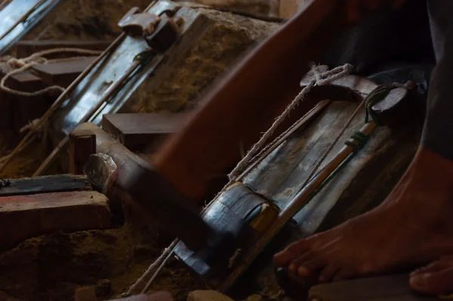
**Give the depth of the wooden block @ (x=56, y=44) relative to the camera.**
~2.19 m

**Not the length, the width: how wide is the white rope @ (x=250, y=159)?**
~0.01 m

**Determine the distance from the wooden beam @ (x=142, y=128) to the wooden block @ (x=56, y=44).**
~0.68 m

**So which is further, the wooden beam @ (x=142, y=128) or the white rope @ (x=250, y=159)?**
the wooden beam

